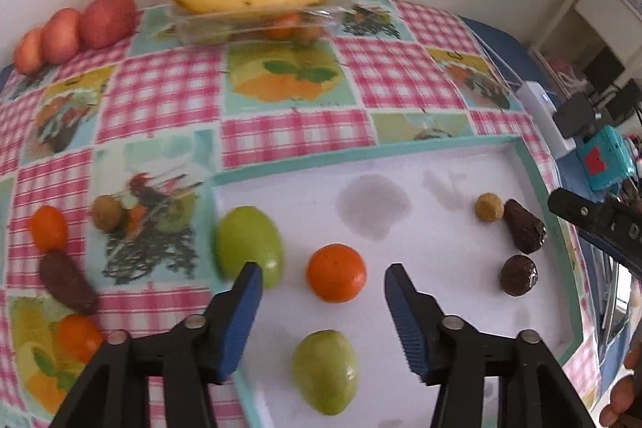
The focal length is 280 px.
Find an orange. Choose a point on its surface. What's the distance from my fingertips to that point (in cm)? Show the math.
Where the fingertips would meet: pixel (320, 267), depth ≈ 13.1 cm
Orange: pixel (337, 271), depth ≈ 15.3 cm
Ahead = object depth - fingertip depth = 15.3 - 13.1 = 2.2 cm
Right of the fingertips ≈ 1.0 cm
Down from the fingertips ≈ 0.9 cm
Distance = sqrt(ahead^2 + right^2 + down^2) = sqrt(2.2^2 + 1.0^2 + 0.9^2) = 2.6 cm
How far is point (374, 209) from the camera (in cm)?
20.3
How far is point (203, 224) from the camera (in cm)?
18.2
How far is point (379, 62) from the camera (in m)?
0.270
